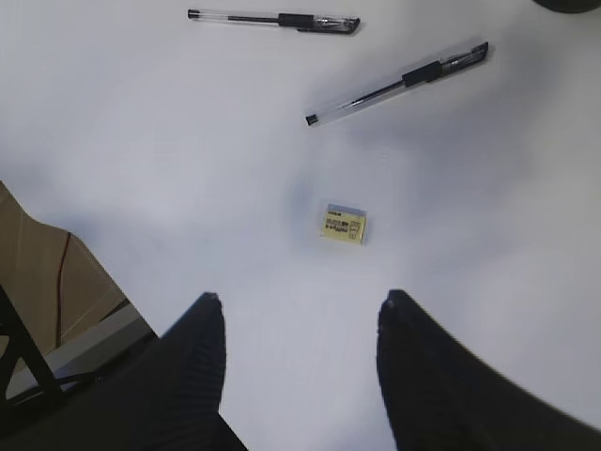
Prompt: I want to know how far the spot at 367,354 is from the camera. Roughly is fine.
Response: about 36 cm

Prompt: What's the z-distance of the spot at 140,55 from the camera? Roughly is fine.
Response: about 43 cm

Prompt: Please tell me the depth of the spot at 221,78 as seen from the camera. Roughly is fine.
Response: about 41 cm

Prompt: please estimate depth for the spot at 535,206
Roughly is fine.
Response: about 34 cm

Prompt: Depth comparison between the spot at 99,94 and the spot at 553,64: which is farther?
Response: the spot at 99,94

